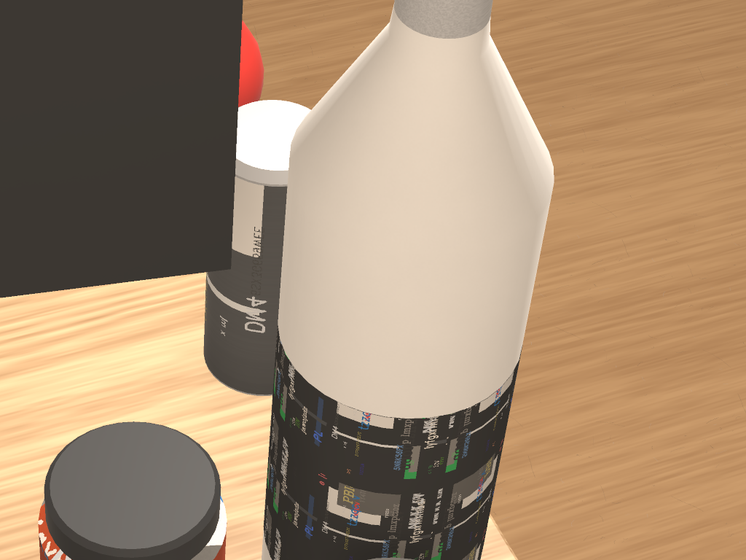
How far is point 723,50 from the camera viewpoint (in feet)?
6.914

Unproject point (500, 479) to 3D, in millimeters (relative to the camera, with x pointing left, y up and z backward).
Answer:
(-107, -167, -1650)

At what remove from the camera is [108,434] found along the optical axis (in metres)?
0.688

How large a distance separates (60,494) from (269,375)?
214 mm

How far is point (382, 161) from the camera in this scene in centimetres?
61.4

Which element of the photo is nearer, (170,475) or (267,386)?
(170,475)

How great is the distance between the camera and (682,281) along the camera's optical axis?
184.3 centimetres

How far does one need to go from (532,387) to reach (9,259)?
40.17 inches

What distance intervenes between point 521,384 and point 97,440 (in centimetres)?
107.0

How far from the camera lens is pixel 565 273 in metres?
1.838

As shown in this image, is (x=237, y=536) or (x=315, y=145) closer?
(x=315, y=145)

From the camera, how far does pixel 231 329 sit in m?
0.855

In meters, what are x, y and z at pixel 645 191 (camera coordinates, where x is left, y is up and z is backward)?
(-0.267, 0.087, -1.931)

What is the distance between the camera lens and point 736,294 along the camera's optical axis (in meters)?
1.836

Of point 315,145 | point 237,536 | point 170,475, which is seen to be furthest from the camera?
point 237,536

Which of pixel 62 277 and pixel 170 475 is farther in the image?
pixel 62 277

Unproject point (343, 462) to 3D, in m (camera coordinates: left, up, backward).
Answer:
(0.010, -0.064, -0.695)

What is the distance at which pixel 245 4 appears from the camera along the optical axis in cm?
209.6

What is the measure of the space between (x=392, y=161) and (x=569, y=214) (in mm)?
1298

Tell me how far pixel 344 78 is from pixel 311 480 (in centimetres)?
16.0

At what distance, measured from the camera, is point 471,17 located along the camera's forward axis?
0.594 m

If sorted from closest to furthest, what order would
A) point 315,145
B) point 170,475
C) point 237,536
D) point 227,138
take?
1. point 315,145
2. point 170,475
3. point 227,138
4. point 237,536

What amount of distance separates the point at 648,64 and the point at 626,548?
0.655 m
